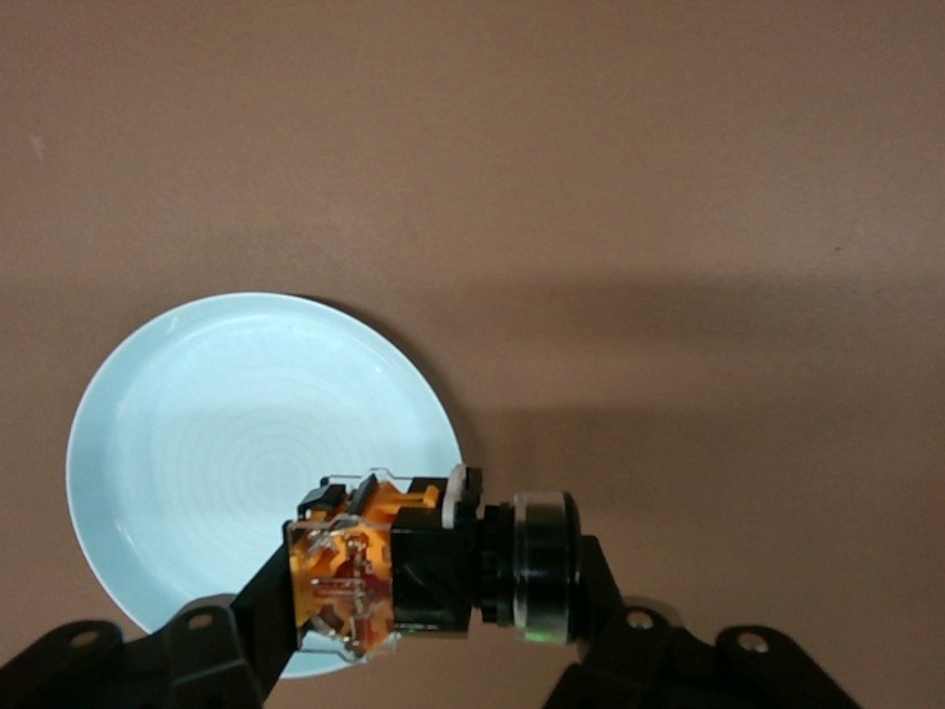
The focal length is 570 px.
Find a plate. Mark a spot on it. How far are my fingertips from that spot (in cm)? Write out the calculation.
Where the fingertips would meet: at (441, 577), depth ≈ 16.4 cm
Plate: at (244, 398), depth ≈ 26.8 cm
Forward = object depth - fingertip depth = 26.8 - 16.4 = 10.4 cm
Right of the fingertips ≈ -9.9 cm
Down from the fingertips ≈ -4.5 cm
Distance = √(forward² + right² + down²) = √(10.4² + (-9.9)² + (-4.5)²) = 15.0 cm
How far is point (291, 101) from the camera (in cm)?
25.4
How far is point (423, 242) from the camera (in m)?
0.261
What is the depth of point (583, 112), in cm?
25.2
